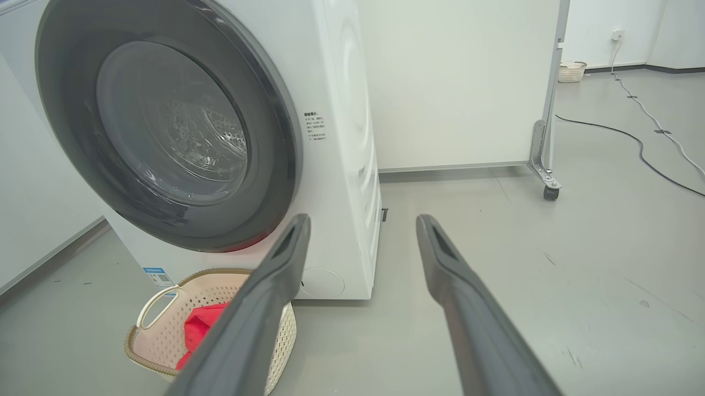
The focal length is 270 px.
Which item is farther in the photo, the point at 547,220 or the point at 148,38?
the point at 547,220

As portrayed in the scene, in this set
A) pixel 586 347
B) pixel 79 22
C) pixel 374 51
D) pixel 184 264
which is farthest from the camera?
pixel 374 51

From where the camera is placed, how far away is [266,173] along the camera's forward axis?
432mm

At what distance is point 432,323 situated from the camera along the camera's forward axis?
578 millimetres

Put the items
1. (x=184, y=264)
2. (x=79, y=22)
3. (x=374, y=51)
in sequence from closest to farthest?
(x=79, y=22) → (x=184, y=264) → (x=374, y=51)

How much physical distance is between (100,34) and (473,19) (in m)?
0.904

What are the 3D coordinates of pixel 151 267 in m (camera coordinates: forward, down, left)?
(0.679, 0.176, 0.514)

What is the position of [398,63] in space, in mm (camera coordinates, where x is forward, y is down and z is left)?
(905, -450, -152)

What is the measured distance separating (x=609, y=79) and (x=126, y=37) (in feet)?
9.657

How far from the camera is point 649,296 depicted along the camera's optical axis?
1.779ft

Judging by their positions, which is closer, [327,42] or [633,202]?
[327,42]

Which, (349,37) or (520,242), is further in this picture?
(520,242)

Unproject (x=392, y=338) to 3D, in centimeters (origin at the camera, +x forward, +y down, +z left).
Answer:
(56.2, 29.1, -8.0)

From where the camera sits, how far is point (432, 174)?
3.826 feet

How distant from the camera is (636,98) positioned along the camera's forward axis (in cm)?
160.3

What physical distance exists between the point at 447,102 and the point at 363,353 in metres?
0.827

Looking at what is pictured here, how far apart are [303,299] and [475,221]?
1.866ft

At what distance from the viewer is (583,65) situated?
2.207 metres

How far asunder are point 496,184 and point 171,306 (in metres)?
1.070

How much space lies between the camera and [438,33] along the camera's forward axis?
84.2 centimetres

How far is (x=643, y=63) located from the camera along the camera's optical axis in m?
2.210

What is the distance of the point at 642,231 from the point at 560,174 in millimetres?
358

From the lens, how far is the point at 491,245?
75.4cm
